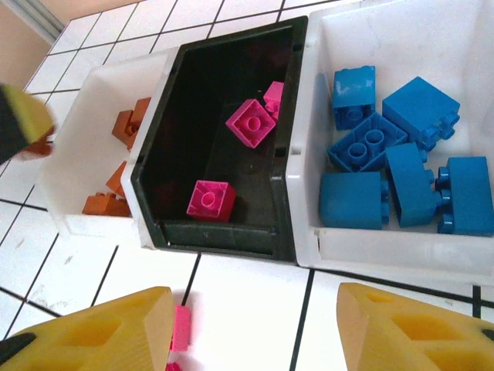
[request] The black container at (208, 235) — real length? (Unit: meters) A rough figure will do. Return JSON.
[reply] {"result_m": 0.18}
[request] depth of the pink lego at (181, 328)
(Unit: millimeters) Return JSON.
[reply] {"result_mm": 230}
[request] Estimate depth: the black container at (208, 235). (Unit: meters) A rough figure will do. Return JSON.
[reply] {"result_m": 0.23}
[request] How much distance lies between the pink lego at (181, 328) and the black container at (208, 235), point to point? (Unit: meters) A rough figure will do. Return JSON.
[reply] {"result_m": 0.08}
